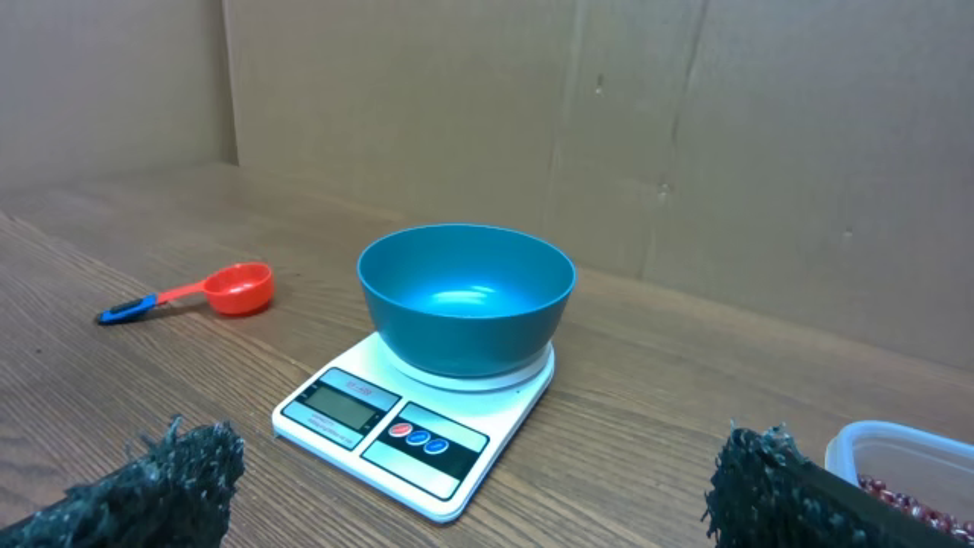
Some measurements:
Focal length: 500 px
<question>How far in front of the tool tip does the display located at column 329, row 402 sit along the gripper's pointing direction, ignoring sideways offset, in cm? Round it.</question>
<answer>21 cm</answer>
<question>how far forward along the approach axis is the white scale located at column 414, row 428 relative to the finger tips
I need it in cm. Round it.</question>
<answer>19 cm</answer>
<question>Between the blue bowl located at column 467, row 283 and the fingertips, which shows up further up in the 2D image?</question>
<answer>the blue bowl located at column 467, row 283</answer>
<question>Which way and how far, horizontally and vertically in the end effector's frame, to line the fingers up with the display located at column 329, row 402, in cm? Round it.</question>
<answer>11 cm to the left; 16 cm down</answer>
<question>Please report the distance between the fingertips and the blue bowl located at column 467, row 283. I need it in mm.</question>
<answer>367 mm</answer>
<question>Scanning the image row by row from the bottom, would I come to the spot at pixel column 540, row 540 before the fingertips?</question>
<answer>yes</answer>
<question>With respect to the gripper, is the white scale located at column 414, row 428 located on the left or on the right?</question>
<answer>left</answer>
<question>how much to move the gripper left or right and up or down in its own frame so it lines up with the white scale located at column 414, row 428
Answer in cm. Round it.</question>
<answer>5 cm to the left; 16 cm down</answer>
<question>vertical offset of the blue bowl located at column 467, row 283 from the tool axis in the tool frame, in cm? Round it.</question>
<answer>13 cm down</answer>
